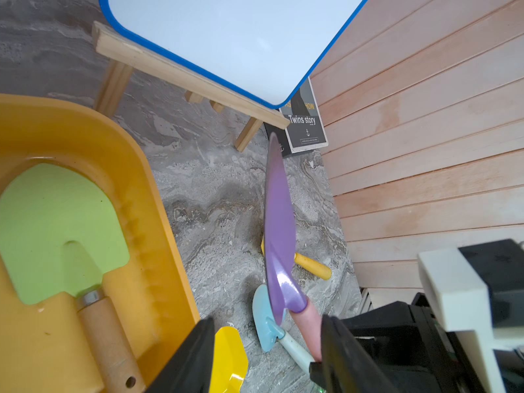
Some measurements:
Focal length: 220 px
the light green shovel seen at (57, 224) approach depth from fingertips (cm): 8.5
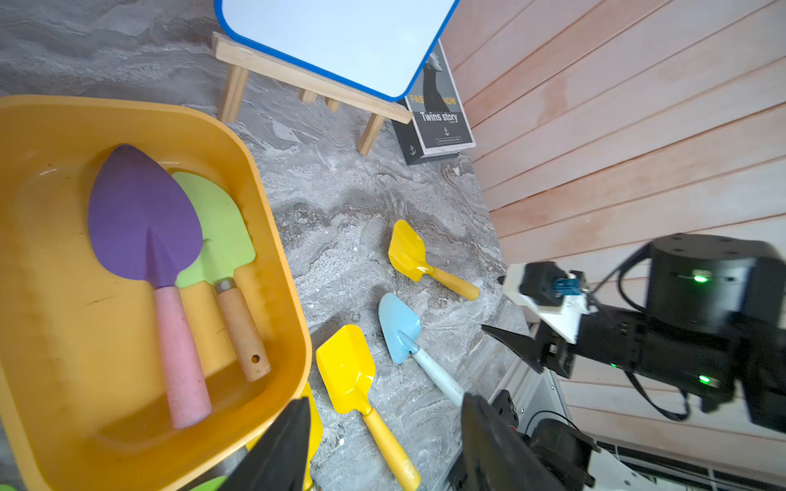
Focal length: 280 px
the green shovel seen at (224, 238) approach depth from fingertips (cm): 17.6
